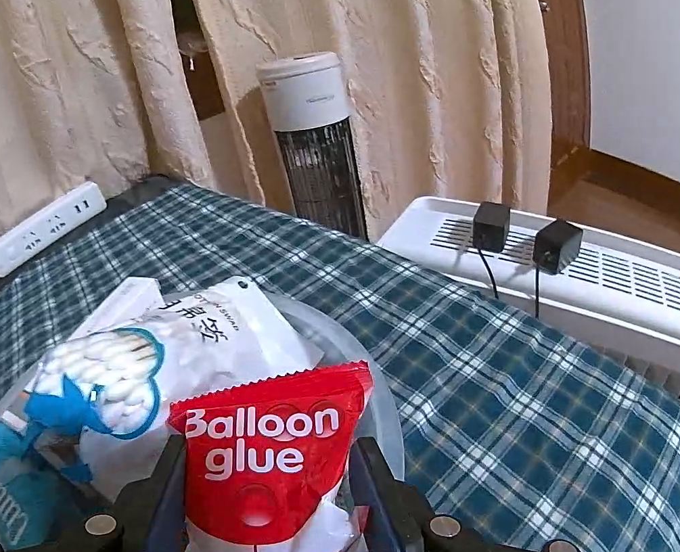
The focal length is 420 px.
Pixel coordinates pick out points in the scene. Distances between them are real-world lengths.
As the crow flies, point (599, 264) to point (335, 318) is 0.40 m.
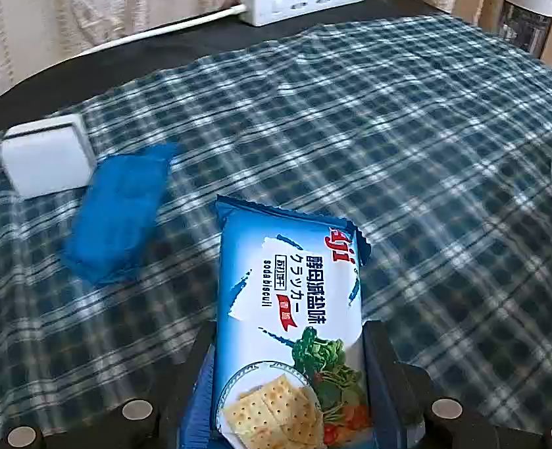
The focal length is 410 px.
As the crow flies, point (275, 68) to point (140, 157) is 0.17 m.
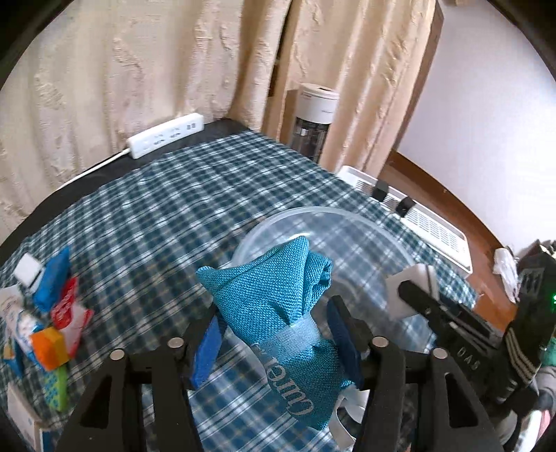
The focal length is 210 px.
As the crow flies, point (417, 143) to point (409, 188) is 0.56 m.
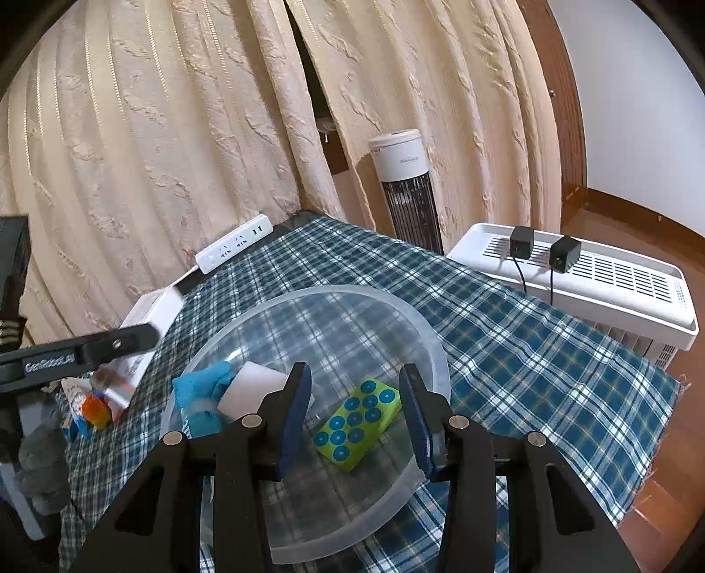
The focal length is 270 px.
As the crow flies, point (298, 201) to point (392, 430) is 0.57 m.
